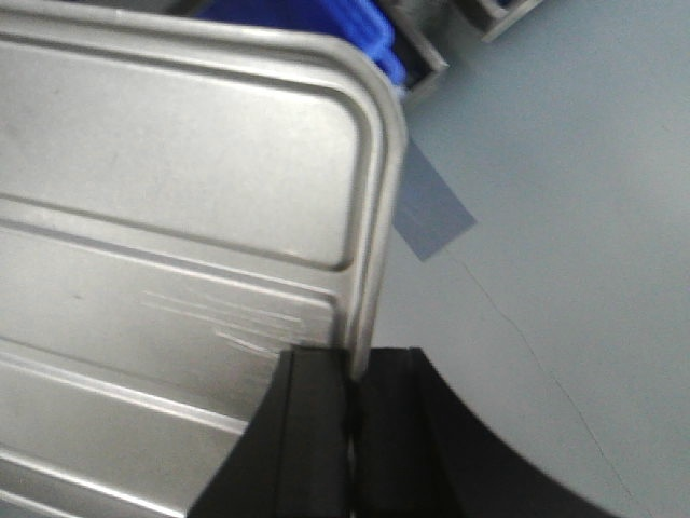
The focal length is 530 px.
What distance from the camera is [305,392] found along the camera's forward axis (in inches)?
3.58

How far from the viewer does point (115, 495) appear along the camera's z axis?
15.4 centimetres

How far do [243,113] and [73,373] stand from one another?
0.280 feet

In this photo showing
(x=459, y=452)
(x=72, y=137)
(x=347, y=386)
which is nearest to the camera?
(x=459, y=452)

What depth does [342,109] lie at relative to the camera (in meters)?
0.110

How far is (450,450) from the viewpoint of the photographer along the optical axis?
0.241 ft

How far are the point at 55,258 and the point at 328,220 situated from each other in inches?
2.83

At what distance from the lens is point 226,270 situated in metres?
0.125

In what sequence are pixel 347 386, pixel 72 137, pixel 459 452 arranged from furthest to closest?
pixel 72 137 → pixel 347 386 → pixel 459 452

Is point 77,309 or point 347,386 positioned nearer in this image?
point 347,386

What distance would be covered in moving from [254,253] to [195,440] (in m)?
0.056

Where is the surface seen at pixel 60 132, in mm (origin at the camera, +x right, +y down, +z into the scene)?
(-67, -26, 127)

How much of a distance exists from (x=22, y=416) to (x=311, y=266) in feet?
0.328

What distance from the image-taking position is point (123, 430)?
0.145 meters

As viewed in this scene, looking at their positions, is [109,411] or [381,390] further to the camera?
[109,411]

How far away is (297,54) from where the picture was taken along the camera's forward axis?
0.350 feet

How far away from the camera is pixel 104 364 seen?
0.141m

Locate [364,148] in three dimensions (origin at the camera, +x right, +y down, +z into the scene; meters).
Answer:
(0.004, -0.019, 0.112)

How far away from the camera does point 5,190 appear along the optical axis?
0.131 m

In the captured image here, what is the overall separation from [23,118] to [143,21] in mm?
41

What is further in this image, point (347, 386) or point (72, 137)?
point (72, 137)

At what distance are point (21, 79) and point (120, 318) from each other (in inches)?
2.40

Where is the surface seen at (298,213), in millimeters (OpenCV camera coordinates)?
(-11, -6, 119)
